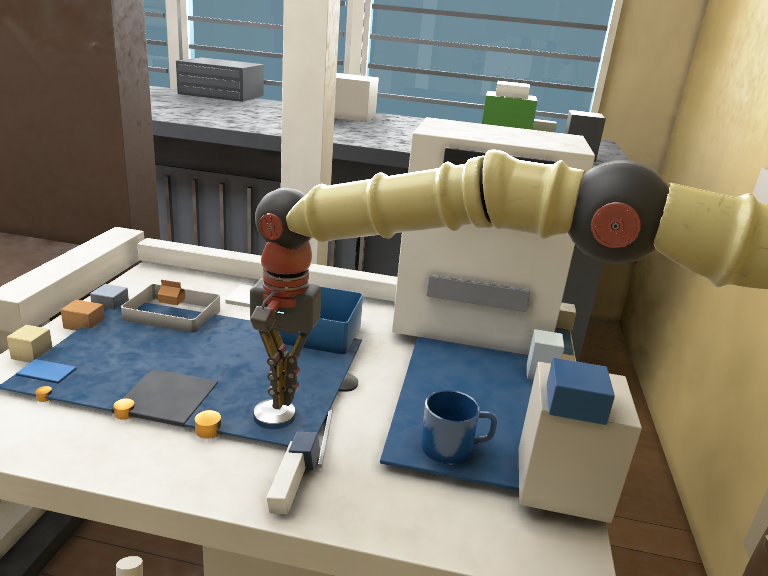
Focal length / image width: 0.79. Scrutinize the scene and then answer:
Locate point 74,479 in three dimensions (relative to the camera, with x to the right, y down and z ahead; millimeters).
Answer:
(-480, 297, 948)

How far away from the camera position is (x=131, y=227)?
1.853 meters

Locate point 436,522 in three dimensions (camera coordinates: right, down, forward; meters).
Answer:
(0.080, 0.357, 0.931)

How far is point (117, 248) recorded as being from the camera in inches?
64.96

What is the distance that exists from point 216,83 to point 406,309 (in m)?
2.131

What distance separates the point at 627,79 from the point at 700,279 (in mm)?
1194

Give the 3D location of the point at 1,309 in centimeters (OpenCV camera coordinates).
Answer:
(-83.4, 4.7, 133.3)

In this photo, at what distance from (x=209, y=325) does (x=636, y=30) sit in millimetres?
2605

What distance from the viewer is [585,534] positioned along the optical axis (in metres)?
0.935

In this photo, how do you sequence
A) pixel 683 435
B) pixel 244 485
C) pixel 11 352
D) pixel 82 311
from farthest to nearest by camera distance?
pixel 683 435, pixel 82 311, pixel 11 352, pixel 244 485

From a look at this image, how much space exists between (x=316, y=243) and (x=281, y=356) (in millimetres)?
1110

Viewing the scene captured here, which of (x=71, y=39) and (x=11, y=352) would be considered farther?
(x=71, y=39)

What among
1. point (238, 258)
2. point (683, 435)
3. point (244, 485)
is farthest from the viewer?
point (683, 435)

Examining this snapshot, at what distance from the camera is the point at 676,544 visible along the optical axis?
2.046 m

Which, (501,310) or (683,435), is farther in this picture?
(683,435)

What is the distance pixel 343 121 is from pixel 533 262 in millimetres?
1719

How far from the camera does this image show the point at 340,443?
3.541 feet

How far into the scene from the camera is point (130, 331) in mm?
1342

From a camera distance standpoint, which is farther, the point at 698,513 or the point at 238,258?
the point at 698,513

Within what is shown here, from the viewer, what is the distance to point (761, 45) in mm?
2169

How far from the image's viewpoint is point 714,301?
2.224 meters

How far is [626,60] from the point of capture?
3008 mm

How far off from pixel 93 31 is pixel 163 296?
0.792m
